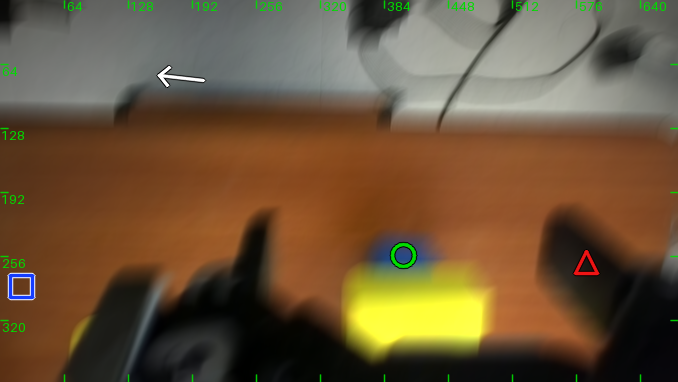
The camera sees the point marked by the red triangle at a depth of 13.8 centimetres.
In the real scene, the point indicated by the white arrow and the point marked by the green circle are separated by 86.8 centimetres, point to point.
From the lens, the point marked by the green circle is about 26.0 centimetres away.
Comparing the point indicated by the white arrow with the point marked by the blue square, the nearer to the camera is the point marked by the blue square.
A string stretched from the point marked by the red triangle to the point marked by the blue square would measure 28.9 centimetres.
